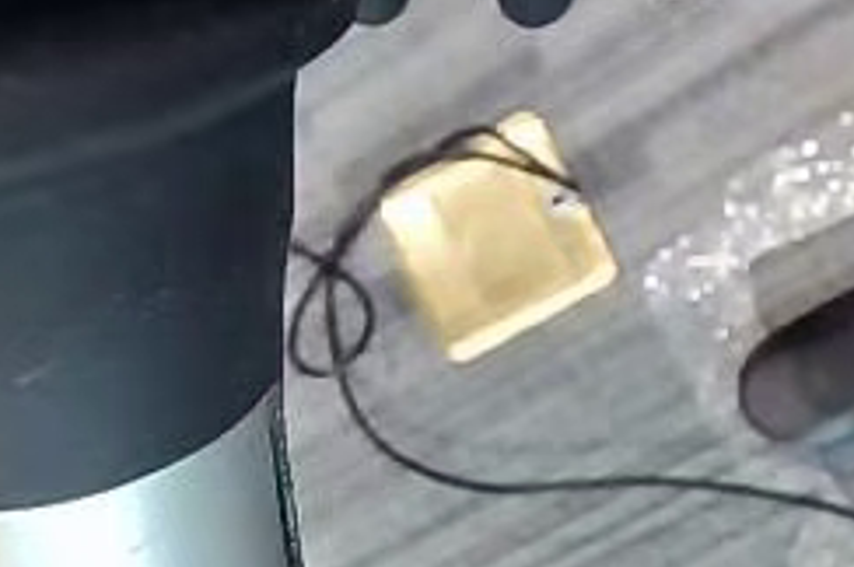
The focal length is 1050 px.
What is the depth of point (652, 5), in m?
0.63
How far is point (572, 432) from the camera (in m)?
0.61
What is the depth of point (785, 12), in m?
0.60
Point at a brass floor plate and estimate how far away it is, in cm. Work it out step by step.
Pixel: (495, 250)
Endpoints: (401, 284), (574, 191)
Span in pixels = √((574 - 401)² + (284 - 191)²) = 196 px
Real span ≈ 11.7 cm
Depth = focal length × real span / span in pixels = 1050 × 11.7 / 196 = 62.7 cm
